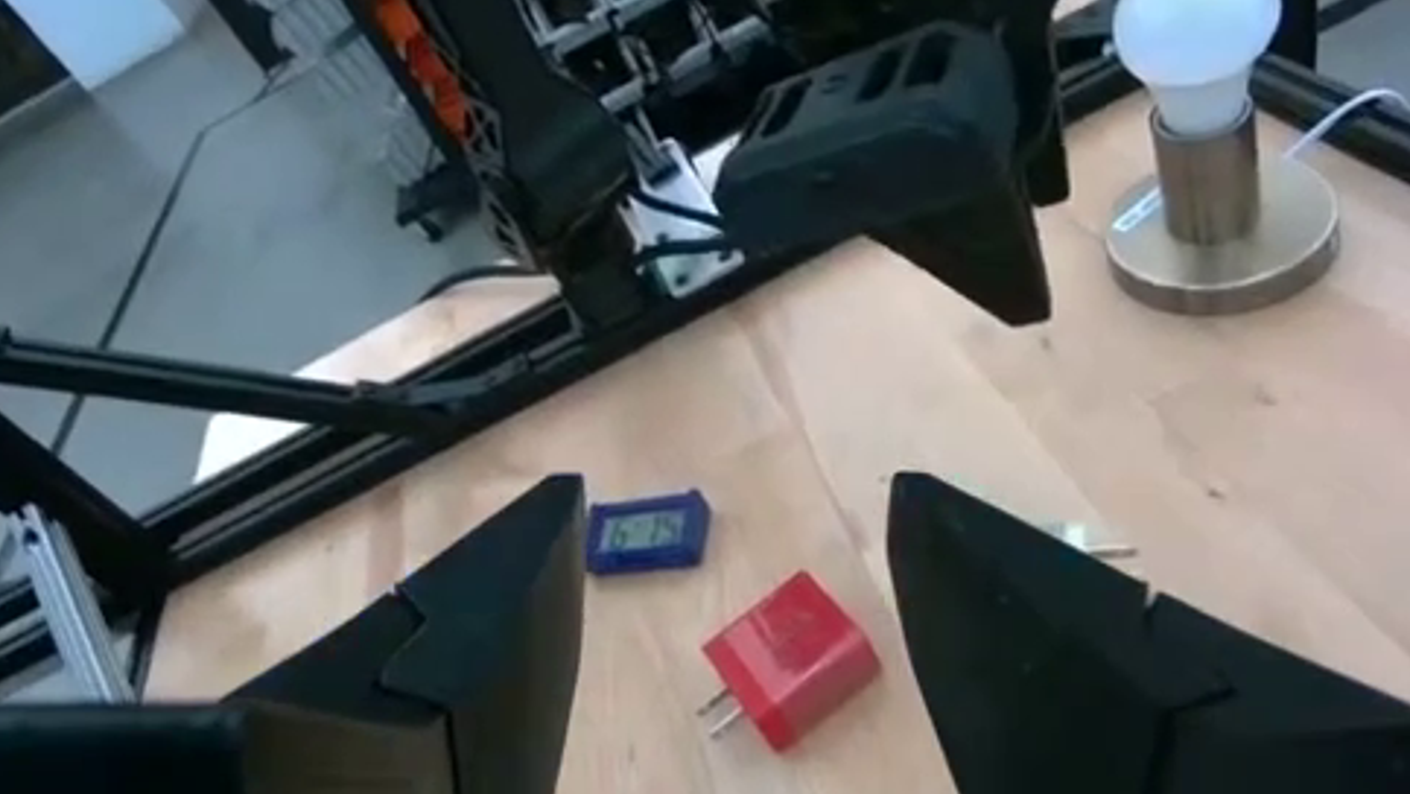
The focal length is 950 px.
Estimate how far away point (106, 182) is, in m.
4.364
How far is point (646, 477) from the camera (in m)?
0.515
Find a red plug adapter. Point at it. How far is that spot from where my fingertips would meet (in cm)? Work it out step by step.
Where the fingertips would meet: at (735, 508), depth ≈ 10.9 cm
Red plug adapter: at (792, 655), depth ≈ 37.0 cm
Ahead = object depth - fingertip depth = 37.0 - 10.9 = 26.1 cm
Right of the fingertips ≈ 4.8 cm
Down from the fingertips ≈ 10.3 cm
Straight-line distance = √(ahead² + right² + down²) = √(26.1² + 4.8² + 10.3²) = 28.5 cm
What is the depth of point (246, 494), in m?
0.643
